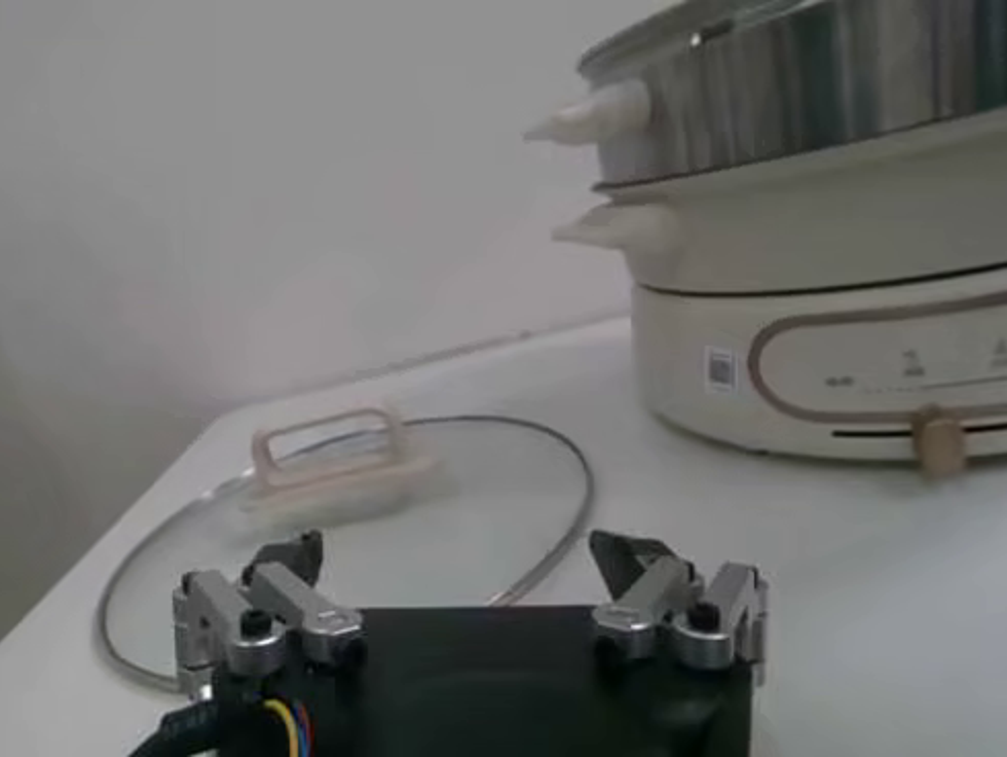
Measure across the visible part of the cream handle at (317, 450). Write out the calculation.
Physical size ≈ 9.4 cm
Edges: (252, 465), (405, 431)
Size in the image = √((405 - 252)² + (465 - 431)²) = 157 px
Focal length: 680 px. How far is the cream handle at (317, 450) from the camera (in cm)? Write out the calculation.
Depth = focal length × physical size / size in the image = 680 × 9.4 / 157 = 40.7 cm
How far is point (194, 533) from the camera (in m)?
0.444
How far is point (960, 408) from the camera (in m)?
0.279
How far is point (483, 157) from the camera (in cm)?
68.0
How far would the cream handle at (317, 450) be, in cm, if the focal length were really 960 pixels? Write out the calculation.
Depth = focal length × physical size / size in the image = 960 × 9.4 / 157 = 57.5 cm
